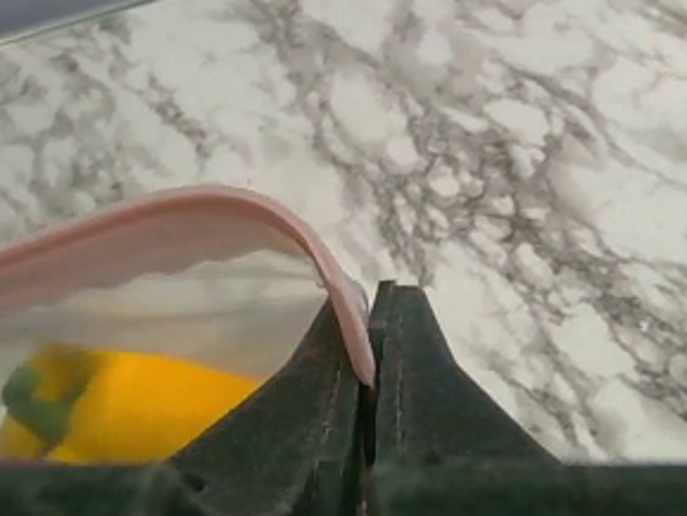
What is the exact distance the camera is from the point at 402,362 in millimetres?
108

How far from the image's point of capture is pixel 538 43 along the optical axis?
2.568 feet

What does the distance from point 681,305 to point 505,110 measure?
21.1 centimetres

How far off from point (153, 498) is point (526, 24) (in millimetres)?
810

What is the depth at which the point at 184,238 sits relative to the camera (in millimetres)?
149

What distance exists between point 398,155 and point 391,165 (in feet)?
0.037

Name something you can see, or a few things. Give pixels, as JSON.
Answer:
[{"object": "yellow pepper", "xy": [122, 403]}]

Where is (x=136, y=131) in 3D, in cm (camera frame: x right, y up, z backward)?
(-15.0, 9.3, -69.3)

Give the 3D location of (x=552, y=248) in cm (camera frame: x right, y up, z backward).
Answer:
(14.6, 0.7, -64.3)

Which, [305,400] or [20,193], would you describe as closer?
[305,400]

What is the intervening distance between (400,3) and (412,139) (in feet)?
0.558

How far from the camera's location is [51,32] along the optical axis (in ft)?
2.489

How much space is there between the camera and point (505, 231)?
650 mm

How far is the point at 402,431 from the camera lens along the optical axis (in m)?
0.089

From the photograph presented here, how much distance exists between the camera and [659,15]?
0.822 metres

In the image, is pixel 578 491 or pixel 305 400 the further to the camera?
pixel 305 400

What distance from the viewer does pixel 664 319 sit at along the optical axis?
609 millimetres

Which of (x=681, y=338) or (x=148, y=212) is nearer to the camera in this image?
(x=148, y=212)
